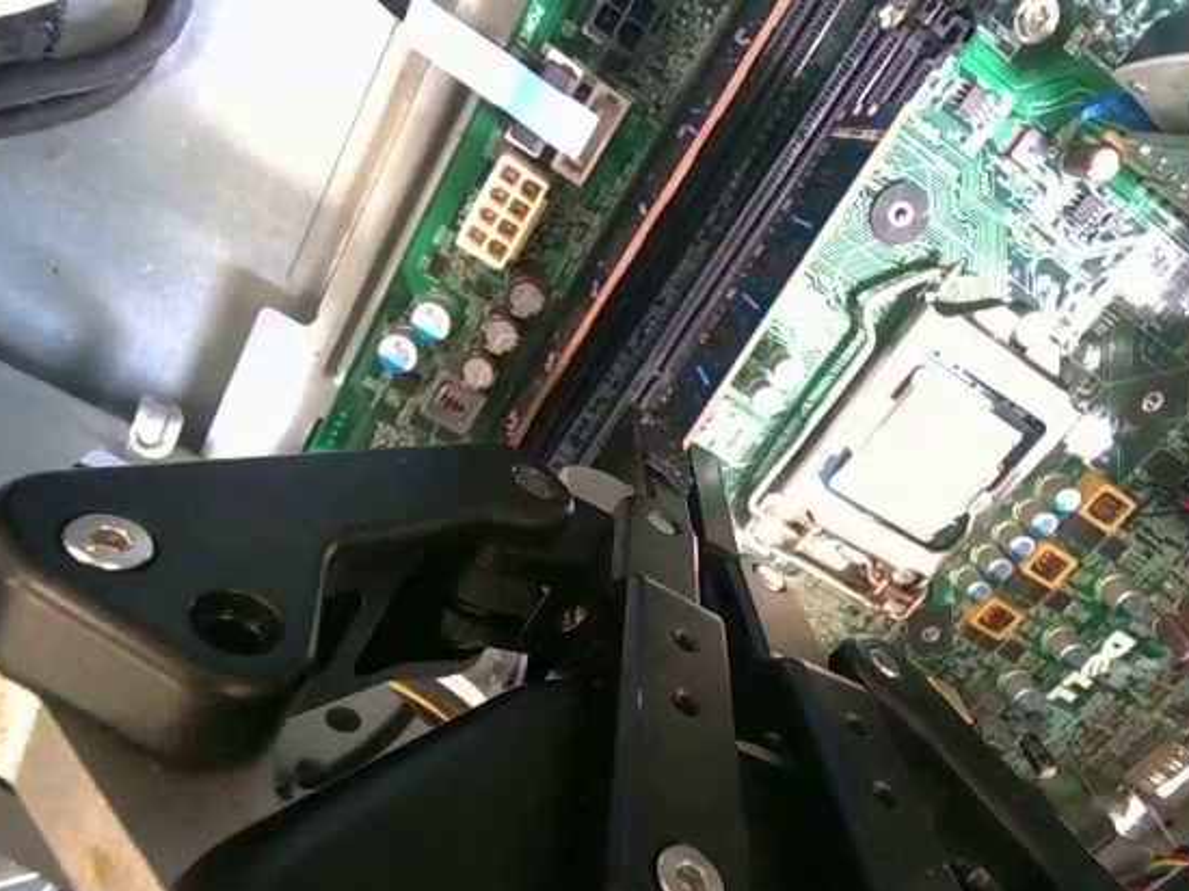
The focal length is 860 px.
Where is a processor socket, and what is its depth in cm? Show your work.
Location: (941, 420)
Edges: (802, 568), (1009, 347)
Apparent size = sqrt((1009 - 802)**2 + (568 - 347)**2) = 303 px
Real size ~ 6.7 cm
Depth = focal length * real size / apparent size = 860 * 6.7 / 303 = 19.0 cm
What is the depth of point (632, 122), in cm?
15.8
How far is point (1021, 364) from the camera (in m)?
0.183
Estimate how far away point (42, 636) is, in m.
0.065
